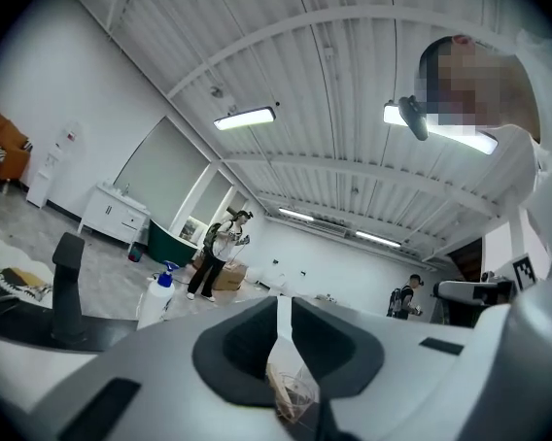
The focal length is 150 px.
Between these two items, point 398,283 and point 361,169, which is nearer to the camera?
point 361,169

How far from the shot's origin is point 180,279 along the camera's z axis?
88.48 inches

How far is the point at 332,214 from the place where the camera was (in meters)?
3.684

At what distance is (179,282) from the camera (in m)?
2.125

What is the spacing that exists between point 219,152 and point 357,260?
15.930 ft

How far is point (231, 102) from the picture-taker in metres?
1.971

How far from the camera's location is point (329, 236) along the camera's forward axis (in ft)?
14.599

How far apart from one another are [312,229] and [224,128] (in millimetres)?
3788

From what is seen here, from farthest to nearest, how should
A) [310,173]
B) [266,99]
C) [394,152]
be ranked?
1. [310,173]
2. [266,99]
3. [394,152]

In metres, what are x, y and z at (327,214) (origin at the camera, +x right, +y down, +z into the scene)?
(1.371, -0.175, 3.742)

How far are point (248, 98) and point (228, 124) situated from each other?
494 mm

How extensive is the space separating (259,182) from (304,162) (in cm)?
205.8

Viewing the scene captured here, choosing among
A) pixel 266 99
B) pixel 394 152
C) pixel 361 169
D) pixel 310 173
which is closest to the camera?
pixel 394 152

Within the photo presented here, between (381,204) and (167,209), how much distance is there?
15.174ft

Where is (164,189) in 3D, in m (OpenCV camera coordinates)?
(-2.409, -0.682, 2.765)

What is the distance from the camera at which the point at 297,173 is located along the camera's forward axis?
3056 mm

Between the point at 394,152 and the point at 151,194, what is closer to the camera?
the point at 394,152

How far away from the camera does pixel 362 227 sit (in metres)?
3.712

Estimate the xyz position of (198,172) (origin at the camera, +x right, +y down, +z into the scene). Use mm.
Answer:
(-1903, -1195, 3347)

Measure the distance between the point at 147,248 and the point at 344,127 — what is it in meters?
3.956

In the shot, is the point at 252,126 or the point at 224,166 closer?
the point at 252,126

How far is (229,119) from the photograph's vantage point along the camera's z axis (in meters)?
1.941

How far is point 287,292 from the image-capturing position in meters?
4.238
